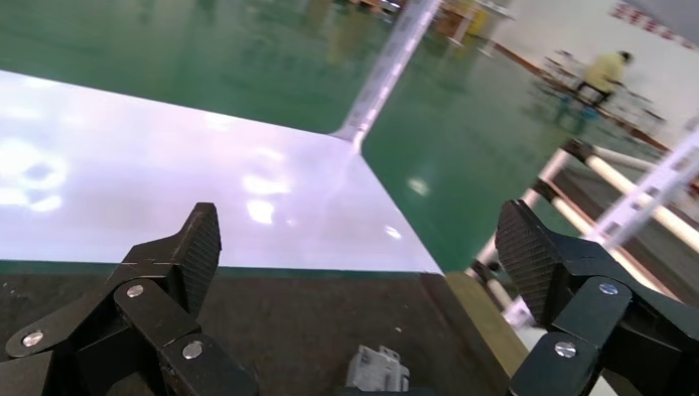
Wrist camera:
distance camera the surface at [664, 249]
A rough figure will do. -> 32 in
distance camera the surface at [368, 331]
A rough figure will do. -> 12 in
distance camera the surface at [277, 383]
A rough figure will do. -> 10 in
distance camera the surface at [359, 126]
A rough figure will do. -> 32 in
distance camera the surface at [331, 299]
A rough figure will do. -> 13 in
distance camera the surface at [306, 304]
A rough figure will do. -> 12 in
